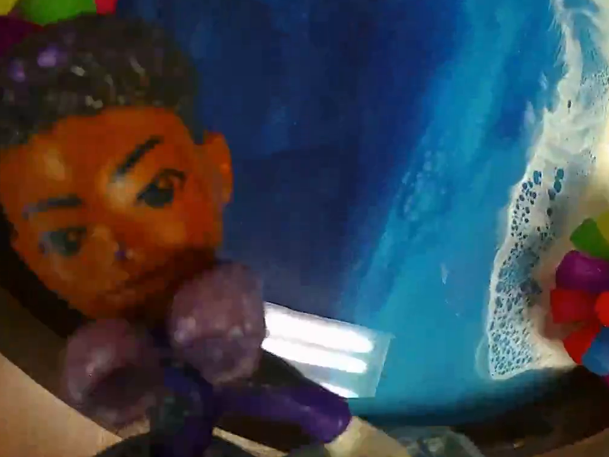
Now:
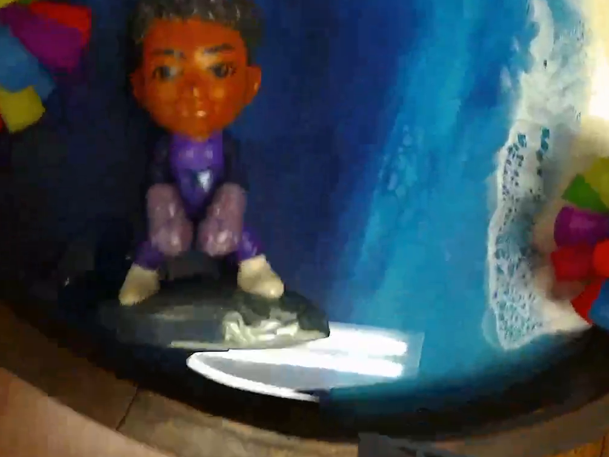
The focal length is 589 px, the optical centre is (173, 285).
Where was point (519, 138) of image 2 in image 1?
[534, 175]
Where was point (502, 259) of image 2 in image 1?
[502, 293]
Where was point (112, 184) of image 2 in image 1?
hidden
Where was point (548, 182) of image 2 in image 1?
[556, 222]
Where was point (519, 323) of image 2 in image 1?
[509, 356]
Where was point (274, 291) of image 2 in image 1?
moved
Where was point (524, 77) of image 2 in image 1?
[547, 115]
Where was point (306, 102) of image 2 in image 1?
[333, 113]
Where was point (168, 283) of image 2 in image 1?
moved
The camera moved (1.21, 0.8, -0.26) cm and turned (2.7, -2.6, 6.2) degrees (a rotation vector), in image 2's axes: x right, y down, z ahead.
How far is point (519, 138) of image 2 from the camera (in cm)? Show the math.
In image 1: (534, 175)
Lens distortion: too large to triangulate
Depth by eye ≈ 21.4 cm
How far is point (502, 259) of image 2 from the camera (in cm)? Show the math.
In image 1: (502, 293)
Lens distortion: too large to triangulate
Depth by eye ≈ 21.7 cm
